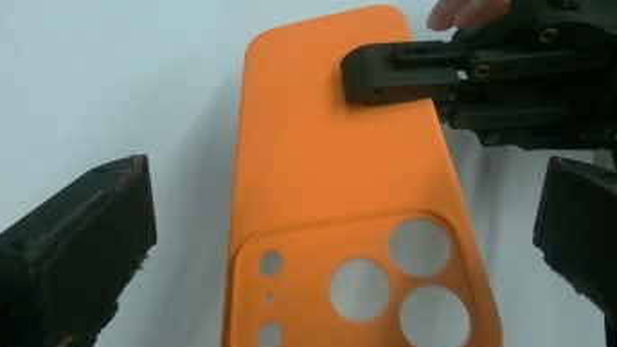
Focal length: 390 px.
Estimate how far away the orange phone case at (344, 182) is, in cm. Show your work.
Actual span ≈ 7.0 cm
Endpoints: (236, 182), (457, 182)
Apparent span = 457 - 236 = 221 px
Distance from the camera = focal length × actual span / apparent span = 390 × 7.0 / 221 = 12.4 cm
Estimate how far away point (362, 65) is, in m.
0.14
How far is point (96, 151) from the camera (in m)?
0.23
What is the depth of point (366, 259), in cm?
11.0
